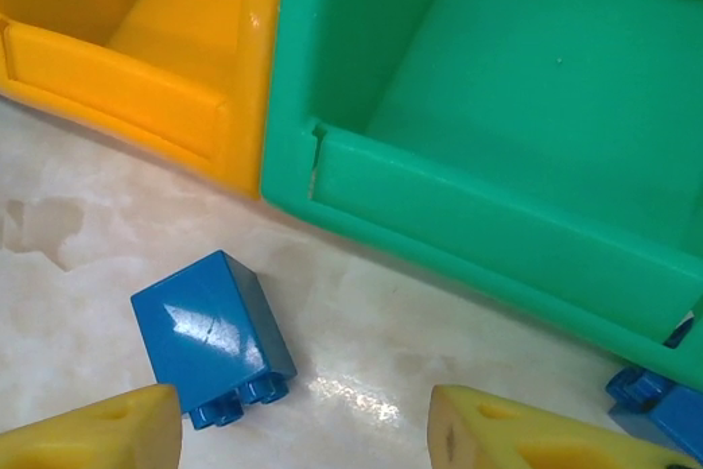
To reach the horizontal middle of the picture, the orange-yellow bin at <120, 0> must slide right.
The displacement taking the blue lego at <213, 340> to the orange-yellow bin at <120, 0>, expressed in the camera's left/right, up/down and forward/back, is 5.1 centimetres to the left, 12.4 centimetres up and 7.3 centimetres forward.
